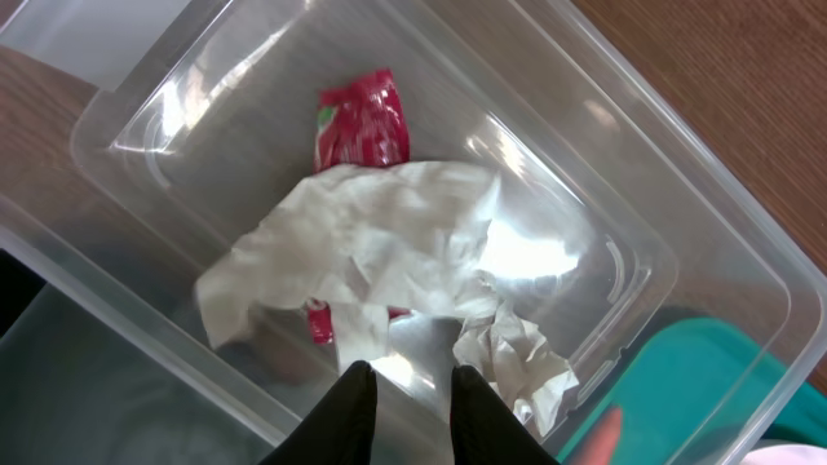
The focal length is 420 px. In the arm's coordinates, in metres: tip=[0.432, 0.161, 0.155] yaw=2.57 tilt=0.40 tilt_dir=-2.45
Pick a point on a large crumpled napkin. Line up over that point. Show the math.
Large crumpled napkin: pixel (375, 246)
Spot straight below the gripper: (385, 288)
Gap right in the picture ≈ -0.004 m
Gap up in the picture ≈ 0.020 m
Picture right, in the arm's axes = (cos(yaw), sin(yaw)) = (cos(2.57), sin(2.57)) = (-0.841, 0.541)
Picture up, in the arm's axes = (-sin(yaw), cos(yaw)) = (-0.541, -0.841)
Move = gap right · picture right + gap up · picture up = -0.004 · (-0.841, 0.541) + 0.020 · (-0.541, -0.841) = (-0.007, -0.019) m
Target = tip + move = (0.432, 0.161) + (-0.007, -0.019) = (0.425, 0.142) m
Length of the move = √((-0.007)² + (-0.019)²) = 0.02025 m
Lined up to begin with (within 0.02 m)? 0.02025 ≥ 0.02, so no
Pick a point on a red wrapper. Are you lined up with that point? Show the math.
Red wrapper: pixel (362, 123)
Spot straight below the gripper: (385, 288)
Gap right in the picture ≈ -0.011 m
Gap up in the picture ≈ 0.078 m
Picture right, in the arm's axes = (cos(yaw), sin(yaw)) = (cos(2.57), sin(2.57)) = (-0.841, 0.541)
Picture up, in the arm's axes = (-sin(yaw), cos(yaw)) = (-0.541, -0.841)
Move = gap right · picture right + gap up · picture up = -0.011 · (-0.841, 0.541) + 0.078 · (-0.541, -0.841) = (-0.033, -0.072) m
Target = tip + move = (0.432, 0.161) + (-0.033, -0.072) = (0.399, 0.089) m
Length of the move = √((-0.033)² + (-0.072)²) = 0.079 m
Lined up (within 0.02 m)? 0.079 ≥ 0.02, so no
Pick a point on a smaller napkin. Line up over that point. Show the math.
Smaller napkin: pixel (518, 355)
Spot straight below the gripper: (385, 288)
Gap right in the picture ≈ 0.069 m
Gap up in the picture ≈ -0.037 m
Picture right, in the arm's axes = (cos(yaw), sin(yaw)) = (cos(2.57), sin(2.57)) = (-0.841, 0.541)
Picture up, in the arm's axes = (-sin(yaw), cos(yaw)) = (-0.541, -0.841)
Move = gap right · picture right + gap up · picture up = 0.069 · (-0.841, 0.541) + (-0.037) · (-0.541, -0.841) = (-0.038, 0.068) m
Target = tip + move = (0.432, 0.161) + (-0.038, 0.068) = (0.394, 0.229) m
Length of the move = √((-0.038)² + 0.068²) = 0.078 m
Lined up to begin with (within 0.02 m)? 0.078 ≥ 0.02, so no
